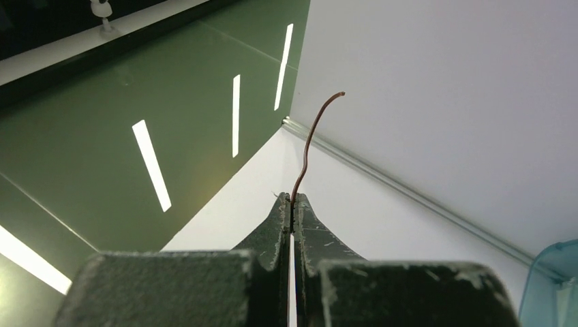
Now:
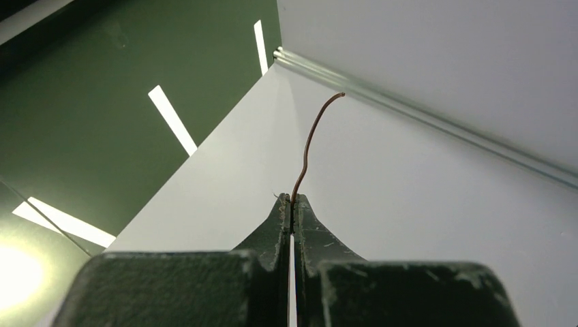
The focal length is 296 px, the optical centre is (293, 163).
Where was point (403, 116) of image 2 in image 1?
[372, 177]
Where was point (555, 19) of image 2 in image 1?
[462, 136]
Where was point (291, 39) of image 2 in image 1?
[297, 111]
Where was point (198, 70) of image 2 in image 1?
[206, 119]
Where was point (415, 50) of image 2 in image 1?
[385, 137]
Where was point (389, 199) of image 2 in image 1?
[364, 234]
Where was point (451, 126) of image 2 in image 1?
[404, 187]
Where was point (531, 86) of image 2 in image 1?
[451, 169]
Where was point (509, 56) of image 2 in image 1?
[440, 150]
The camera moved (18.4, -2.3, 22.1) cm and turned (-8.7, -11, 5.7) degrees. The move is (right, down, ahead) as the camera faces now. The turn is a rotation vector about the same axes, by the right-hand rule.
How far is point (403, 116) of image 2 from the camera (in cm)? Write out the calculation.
Match in image 1: (372, 177)
Lens distortion: small
With the camera's turn undone = (372, 177) rotated by (8.7, 11, -5.7) degrees = (437, 120)
Disparity in x = 437 − 403 = 34 px
Pixels from centre = 437 − 293 = 144 px
Depth = (focal length × move right − pixels from centre × move ahead) / disparity = (296 × 18.4 − 144 × 22.1) / 34 = (5446.4 − 3182.4) / 34 = 2264 / 34 = 66.6 cm
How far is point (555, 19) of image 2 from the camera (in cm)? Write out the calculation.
Match in image 1: (462, 136)
Lens distortion: small
With the camera's turn undone = (462, 136) rotated by (8.7, 11, -5.7) degrees = (549, 59)
Disparity in y = 59 − 19 = 40 px
Pixels from centre = 59 − 163 = -104 px
Depth = (focal length × move down − pixels from centre × move ahead) / disparity = (296 × (-2.3) − (-104) × 22.1) / 40 = (-680.8 − (-2298.4)) / 40 = 1617.6 / 40 = 40.4 cm
